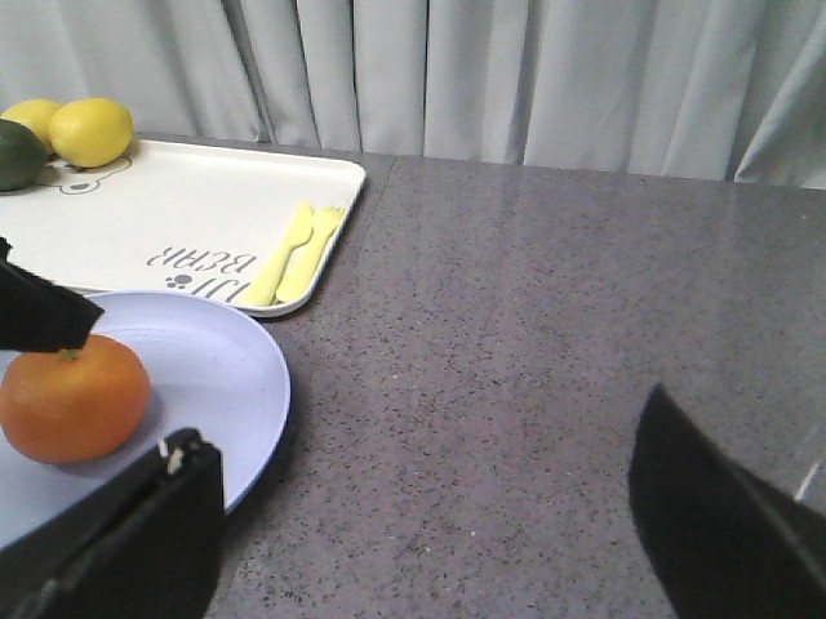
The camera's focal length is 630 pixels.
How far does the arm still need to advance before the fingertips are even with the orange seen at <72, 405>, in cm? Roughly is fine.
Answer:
19 cm.
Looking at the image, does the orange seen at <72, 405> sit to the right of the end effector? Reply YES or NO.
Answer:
NO.
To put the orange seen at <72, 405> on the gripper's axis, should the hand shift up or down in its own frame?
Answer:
Down.
